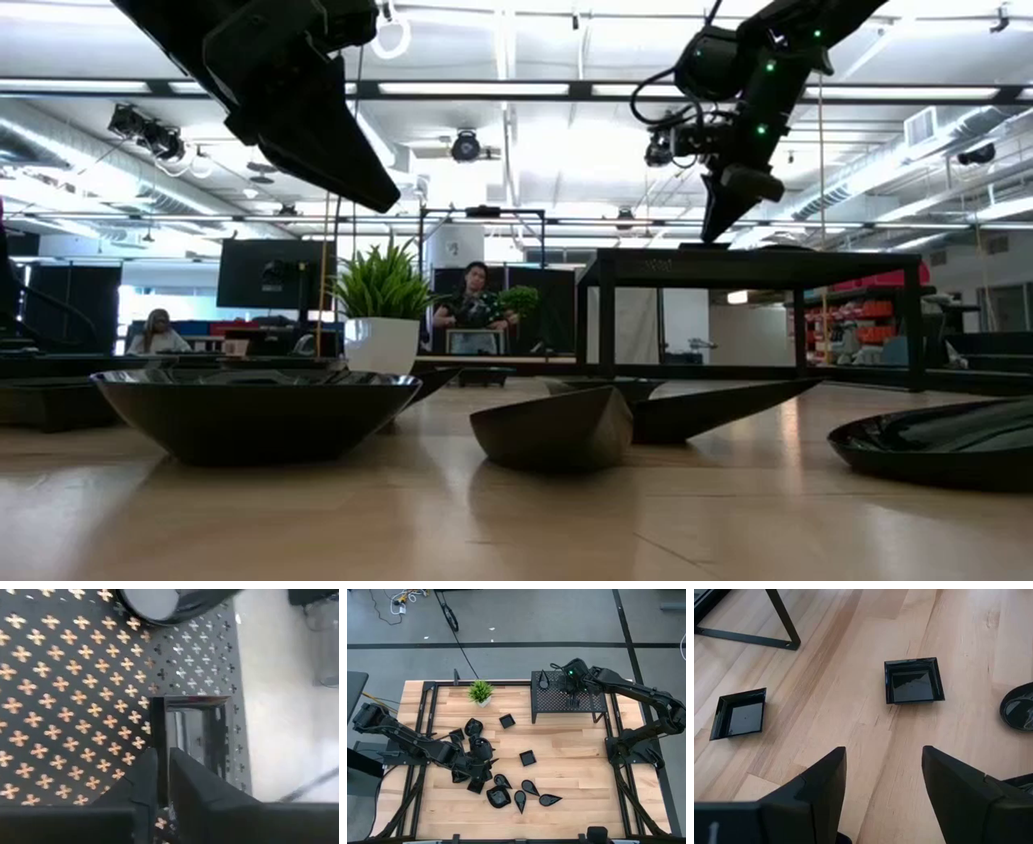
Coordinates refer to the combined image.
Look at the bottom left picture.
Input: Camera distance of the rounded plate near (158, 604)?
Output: 14.1 centimetres
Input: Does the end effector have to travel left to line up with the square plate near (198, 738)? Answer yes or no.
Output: No
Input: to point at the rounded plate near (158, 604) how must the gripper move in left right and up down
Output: Left 0.1 centimetres, up 7.2 centimetres
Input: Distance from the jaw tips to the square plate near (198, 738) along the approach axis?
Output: 5.0 centimetres
